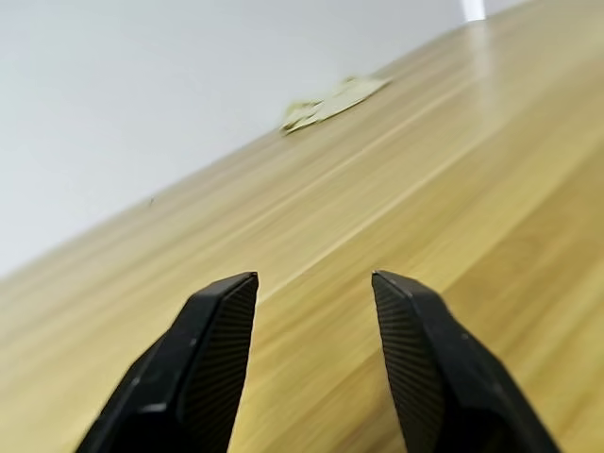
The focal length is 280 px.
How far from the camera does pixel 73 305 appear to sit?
31.8 centimetres

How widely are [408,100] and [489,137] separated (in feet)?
0.70

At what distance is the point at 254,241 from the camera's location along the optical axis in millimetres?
279

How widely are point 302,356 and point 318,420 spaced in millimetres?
34

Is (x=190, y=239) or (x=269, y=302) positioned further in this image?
(x=190, y=239)

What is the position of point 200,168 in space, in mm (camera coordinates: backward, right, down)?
(-593, -220, -161)

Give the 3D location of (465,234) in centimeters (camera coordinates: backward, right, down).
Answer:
(-17.6, 9.8, -0.7)

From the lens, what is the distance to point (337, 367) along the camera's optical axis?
0.449 ft

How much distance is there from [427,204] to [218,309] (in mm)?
189

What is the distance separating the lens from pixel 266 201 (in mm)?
346

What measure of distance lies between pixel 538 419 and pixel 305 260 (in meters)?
0.17

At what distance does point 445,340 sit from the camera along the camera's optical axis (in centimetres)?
6.1

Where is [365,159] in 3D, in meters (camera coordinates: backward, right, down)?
(-0.325, 0.067, -0.098)

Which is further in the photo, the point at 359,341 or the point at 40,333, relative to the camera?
the point at 40,333

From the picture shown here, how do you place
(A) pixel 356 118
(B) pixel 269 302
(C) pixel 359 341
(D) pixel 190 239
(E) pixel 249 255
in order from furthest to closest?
1. (A) pixel 356 118
2. (D) pixel 190 239
3. (E) pixel 249 255
4. (B) pixel 269 302
5. (C) pixel 359 341

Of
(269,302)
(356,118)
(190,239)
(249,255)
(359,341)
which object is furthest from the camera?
(356,118)

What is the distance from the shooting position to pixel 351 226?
0.23 metres

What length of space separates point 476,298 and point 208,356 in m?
0.13

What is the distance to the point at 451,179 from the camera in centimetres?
22.7

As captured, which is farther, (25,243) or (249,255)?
(25,243)

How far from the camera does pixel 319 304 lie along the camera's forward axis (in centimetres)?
17.6

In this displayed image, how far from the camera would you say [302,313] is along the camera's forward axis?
17.4cm
